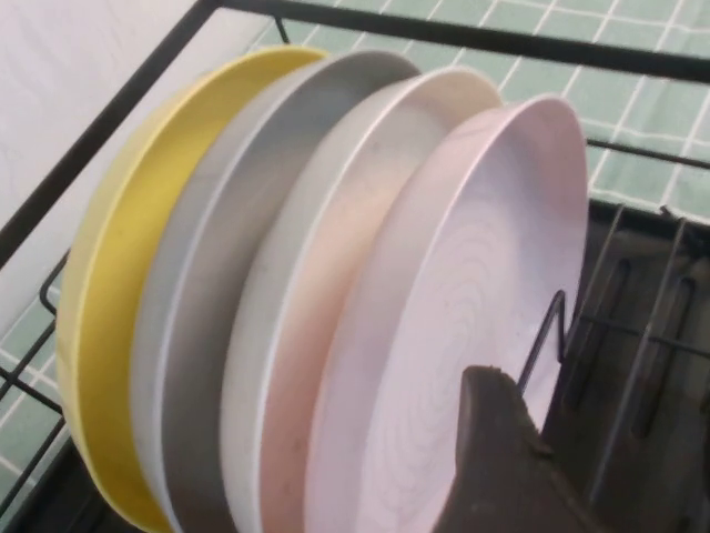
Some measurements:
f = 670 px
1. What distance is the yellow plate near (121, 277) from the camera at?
Approximately 19.6 cm
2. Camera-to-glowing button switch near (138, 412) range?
No glowing button switch visible
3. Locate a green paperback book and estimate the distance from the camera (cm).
No green paperback book visible
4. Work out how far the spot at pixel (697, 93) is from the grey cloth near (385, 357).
Can't see any grey cloth
